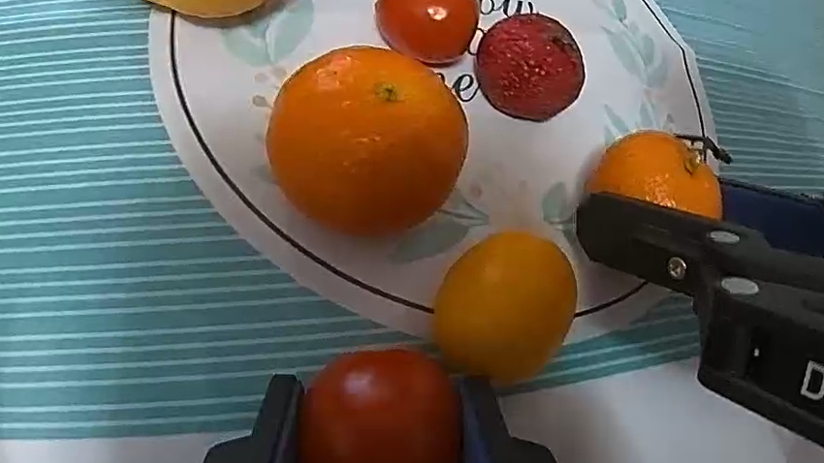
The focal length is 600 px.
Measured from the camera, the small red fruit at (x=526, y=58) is 0.158 m away.
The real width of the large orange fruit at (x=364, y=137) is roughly 0.044 m.
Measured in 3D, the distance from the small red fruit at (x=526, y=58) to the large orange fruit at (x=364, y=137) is 0.065 m.
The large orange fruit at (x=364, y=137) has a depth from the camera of 0.123 m.
